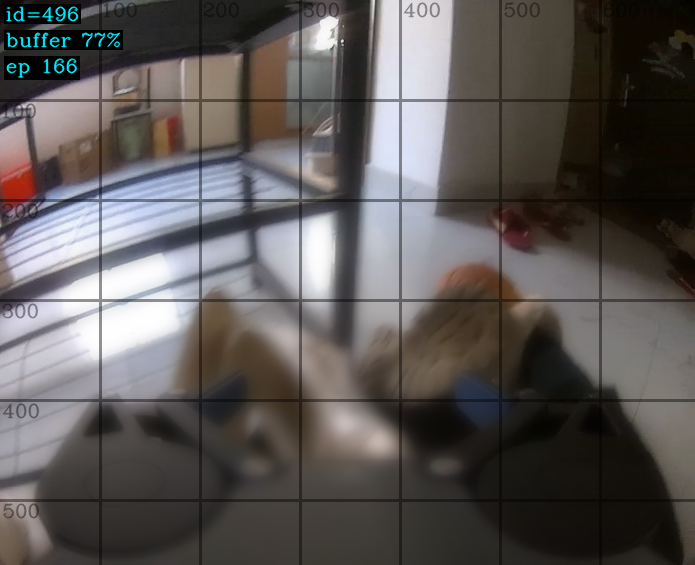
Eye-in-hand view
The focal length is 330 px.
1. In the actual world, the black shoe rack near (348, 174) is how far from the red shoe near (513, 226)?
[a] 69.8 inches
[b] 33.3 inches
b
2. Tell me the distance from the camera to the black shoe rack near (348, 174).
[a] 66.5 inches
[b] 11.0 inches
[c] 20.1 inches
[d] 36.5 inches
b
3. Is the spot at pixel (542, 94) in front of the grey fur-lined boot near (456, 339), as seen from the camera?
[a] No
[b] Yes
a
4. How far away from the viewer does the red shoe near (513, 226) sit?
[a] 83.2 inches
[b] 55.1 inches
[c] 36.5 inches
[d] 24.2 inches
c
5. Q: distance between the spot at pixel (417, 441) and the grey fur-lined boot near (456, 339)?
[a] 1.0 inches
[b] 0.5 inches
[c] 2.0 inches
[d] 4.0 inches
d
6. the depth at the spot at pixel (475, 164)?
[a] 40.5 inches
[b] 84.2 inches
a
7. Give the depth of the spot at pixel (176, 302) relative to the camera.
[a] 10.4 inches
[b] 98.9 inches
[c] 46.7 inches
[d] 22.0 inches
d
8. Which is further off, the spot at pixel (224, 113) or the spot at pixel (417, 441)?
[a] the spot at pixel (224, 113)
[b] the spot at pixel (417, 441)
a
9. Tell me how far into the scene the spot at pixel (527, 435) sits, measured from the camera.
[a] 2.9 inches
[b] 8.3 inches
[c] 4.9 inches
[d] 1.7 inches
a
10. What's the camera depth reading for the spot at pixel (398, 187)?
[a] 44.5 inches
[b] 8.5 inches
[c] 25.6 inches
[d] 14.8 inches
a
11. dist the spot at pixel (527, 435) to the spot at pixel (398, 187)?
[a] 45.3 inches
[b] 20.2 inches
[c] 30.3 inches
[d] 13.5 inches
a
